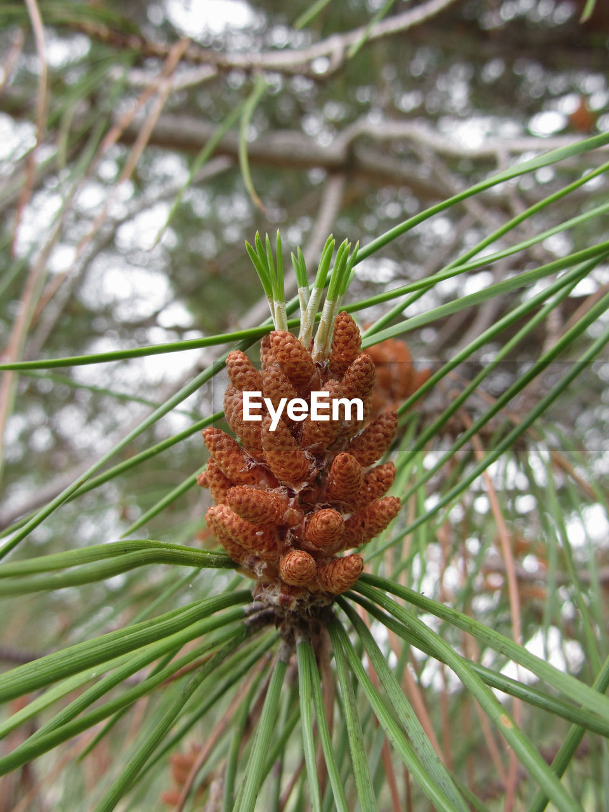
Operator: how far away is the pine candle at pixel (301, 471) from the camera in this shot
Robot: around 5.2 inches
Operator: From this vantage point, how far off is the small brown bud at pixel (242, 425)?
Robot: around 5.2 inches
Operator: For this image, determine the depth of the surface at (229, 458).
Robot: around 5.3 inches
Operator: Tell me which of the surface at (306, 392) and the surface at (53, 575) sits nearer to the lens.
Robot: the surface at (53, 575)
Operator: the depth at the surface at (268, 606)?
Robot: around 5.6 inches
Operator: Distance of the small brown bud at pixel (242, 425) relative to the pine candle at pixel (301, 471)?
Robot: around 0.5 inches
